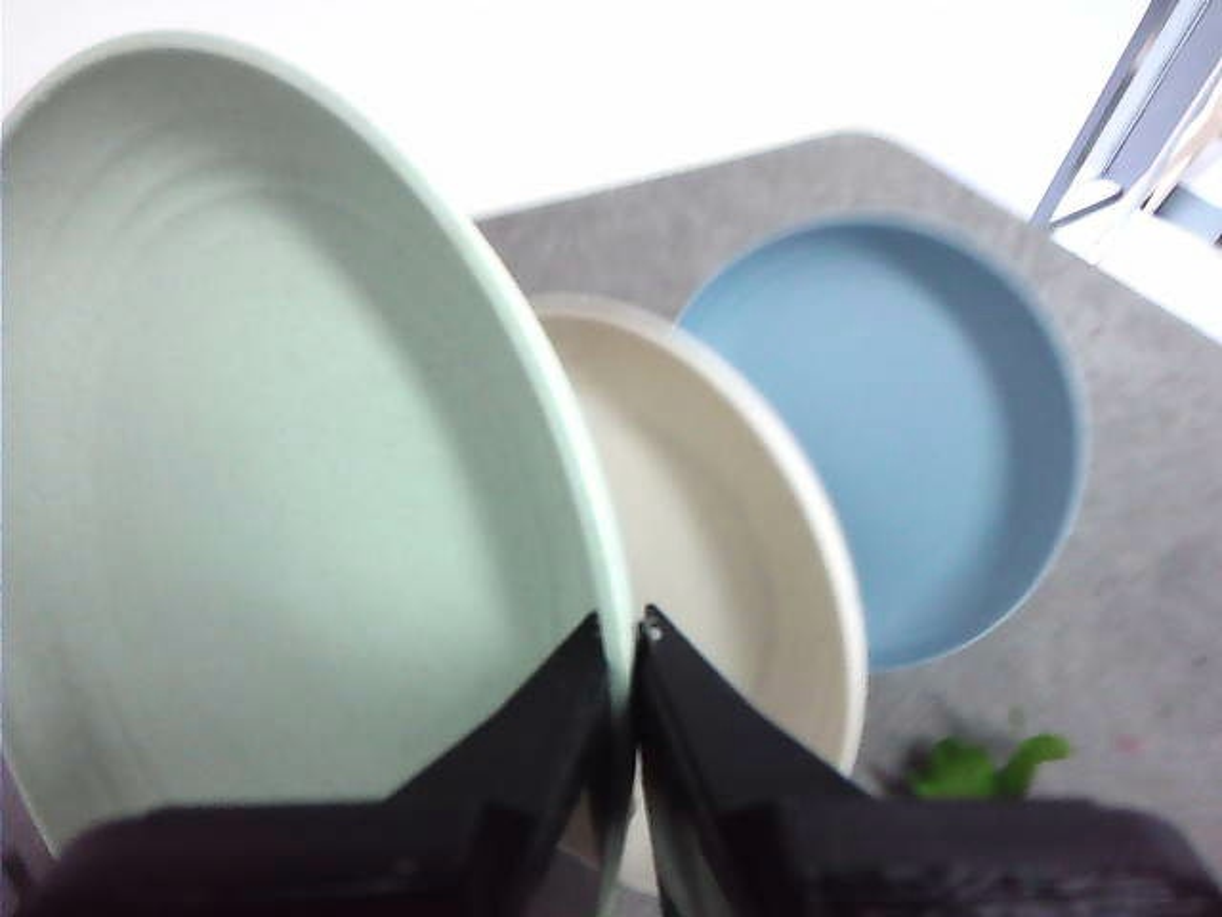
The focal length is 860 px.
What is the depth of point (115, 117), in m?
0.148
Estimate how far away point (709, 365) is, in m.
0.240
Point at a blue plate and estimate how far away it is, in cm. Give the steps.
Location: (913, 371)
Edges: (811, 227), (1019, 603)
Size in pixels = √((1019 − 811)² + (603 − 227)²) = 430 px
Real size ≈ 18.5 cm
Distance = focal length × real size ÷ size in pixels = 860 × 18.5 ÷ 430 = 37.0 cm
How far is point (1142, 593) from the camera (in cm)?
51.7
